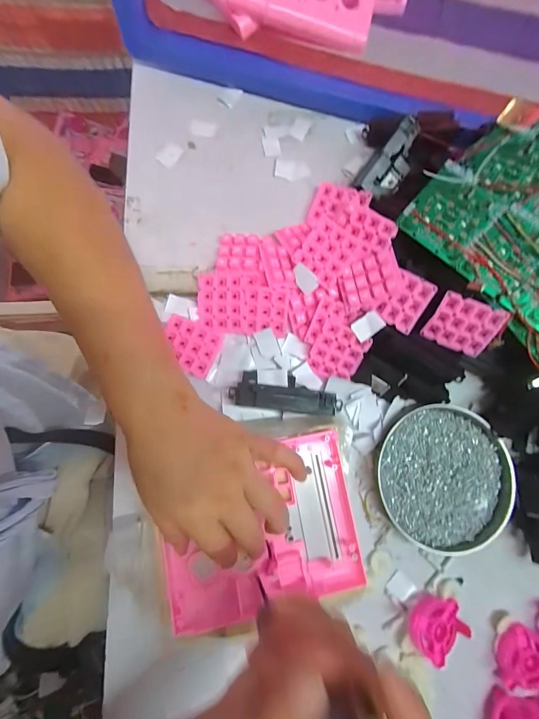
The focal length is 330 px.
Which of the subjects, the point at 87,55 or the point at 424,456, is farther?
the point at 87,55

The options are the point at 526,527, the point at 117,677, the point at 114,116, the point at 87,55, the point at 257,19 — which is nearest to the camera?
the point at 117,677

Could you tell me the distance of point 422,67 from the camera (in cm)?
42.0

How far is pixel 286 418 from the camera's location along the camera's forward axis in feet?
1.074

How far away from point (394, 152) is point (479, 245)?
13.7 cm

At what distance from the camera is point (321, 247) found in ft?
1.103

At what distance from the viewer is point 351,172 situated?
39.5 cm

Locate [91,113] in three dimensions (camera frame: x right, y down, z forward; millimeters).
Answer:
(-571, -786, 1049)

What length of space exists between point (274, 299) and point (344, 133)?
25.0cm

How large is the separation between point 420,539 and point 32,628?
40.1cm

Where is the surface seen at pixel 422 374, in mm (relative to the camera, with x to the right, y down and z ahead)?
(156, 15, 335)

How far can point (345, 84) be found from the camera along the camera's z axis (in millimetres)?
386

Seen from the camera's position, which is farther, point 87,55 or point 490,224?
point 87,55

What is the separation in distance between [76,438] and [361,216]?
381 mm

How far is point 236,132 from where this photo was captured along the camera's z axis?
15.54 inches

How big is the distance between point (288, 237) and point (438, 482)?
0.293 meters

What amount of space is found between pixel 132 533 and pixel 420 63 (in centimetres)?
62.7

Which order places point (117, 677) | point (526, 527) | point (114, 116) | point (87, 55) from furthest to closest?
point (114, 116) > point (87, 55) > point (526, 527) > point (117, 677)

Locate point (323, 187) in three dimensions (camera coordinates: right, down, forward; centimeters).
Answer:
(6.2, -19.7, 37.5)

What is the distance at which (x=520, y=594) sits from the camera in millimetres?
329

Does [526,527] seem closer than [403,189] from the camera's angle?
Yes

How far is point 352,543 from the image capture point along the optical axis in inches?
11.10

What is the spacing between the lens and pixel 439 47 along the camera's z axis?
1.340 feet
